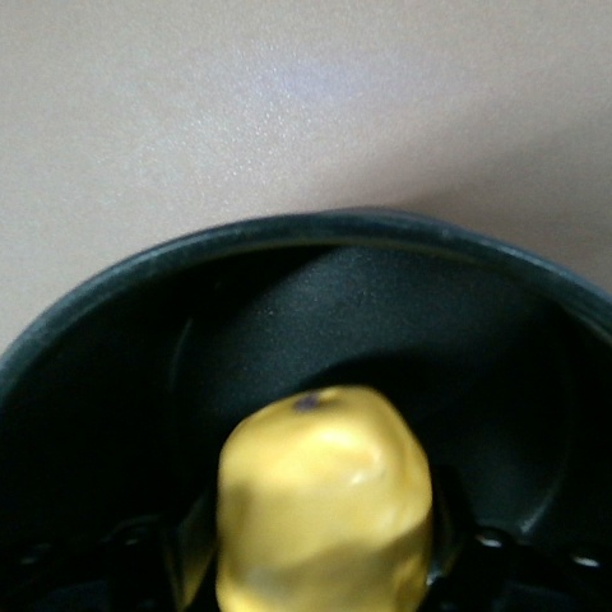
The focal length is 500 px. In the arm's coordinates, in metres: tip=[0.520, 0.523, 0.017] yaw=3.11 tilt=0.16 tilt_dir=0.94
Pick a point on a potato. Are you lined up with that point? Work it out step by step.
Potato: pixel (323, 504)
Going straight down, the gripper lands at: (331, 487)
Offset right in the picture ~ 0.003 m
Offset up in the picture ~ 0.020 m, ignoring height (the point only appears below the landing spot because of the viewpoint)
Picture right, in the arm's axes = (cos(yaw), sin(yaw)) = (cos(3.11), sin(3.11)) = (-1.000, 0.032)
Picture up, in the arm's axes = (-sin(yaw), cos(yaw)) = (-0.032, -1.000)
Move = offset right * picture right + offset up * picture up = 0.003 * (-1.000, 0.032) + 0.020 * (-0.032, -1.000) = (-0.004, -0.020) m
Target = tip + move = (0.520, 0.523) + (-0.004, -0.020) = (0.516, 0.503) m
Length of the move = sqrt((-0.004)**2 + (-0.020)**2) = 0.02040 m
Lined up (within 0.02 m)? 0.02040 >= 0.02, so no
